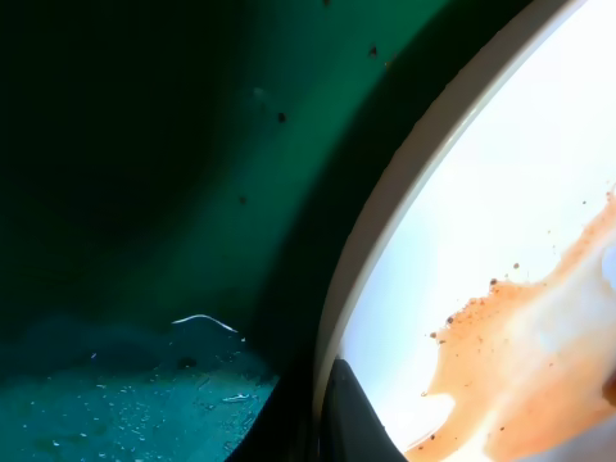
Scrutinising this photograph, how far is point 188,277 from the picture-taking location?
77 mm

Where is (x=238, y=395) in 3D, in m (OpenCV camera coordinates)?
(-0.016, 0.038, 0.096)

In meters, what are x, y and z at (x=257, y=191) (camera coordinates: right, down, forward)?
(-0.009, -0.007, 0.072)

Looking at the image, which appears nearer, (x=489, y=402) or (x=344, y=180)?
(x=344, y=180)

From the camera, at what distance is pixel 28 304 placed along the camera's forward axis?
7.0cm

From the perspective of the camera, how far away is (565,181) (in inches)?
3.59

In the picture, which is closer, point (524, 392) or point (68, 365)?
point (68, 365)

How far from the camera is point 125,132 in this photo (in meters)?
0.06

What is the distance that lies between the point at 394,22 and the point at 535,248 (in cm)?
6.4

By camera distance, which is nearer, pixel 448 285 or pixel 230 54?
pixel 230 54

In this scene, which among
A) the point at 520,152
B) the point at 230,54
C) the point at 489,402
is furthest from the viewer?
the point at 489,402

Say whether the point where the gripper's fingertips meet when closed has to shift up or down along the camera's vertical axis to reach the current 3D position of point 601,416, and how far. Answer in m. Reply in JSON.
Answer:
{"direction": "down", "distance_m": 0.038}

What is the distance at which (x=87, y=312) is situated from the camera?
2.92 inches

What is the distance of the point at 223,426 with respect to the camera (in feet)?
0.33

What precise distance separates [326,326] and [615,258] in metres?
0.09

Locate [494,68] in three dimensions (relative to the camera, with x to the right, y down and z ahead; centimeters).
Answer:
(3.1, -2.7, 6.9)

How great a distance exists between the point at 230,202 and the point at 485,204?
0.173ft

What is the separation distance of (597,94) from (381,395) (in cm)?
8.4

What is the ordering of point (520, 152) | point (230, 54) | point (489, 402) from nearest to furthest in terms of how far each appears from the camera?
1. point (230, 54)
2. point (520, 152)
3. point (489, 402)

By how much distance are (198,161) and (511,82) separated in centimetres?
5.7

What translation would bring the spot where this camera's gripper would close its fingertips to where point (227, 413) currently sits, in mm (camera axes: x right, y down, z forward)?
(-20, 9, 2)

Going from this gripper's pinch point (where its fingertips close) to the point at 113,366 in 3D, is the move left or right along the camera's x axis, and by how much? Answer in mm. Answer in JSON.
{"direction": "left", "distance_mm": 38}

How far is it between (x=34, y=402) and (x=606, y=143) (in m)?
0.13

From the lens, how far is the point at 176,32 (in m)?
0.06

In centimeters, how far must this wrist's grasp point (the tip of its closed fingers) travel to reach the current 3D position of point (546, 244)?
6.5

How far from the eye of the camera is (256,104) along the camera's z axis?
2.58 inches

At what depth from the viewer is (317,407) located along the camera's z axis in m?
0.08
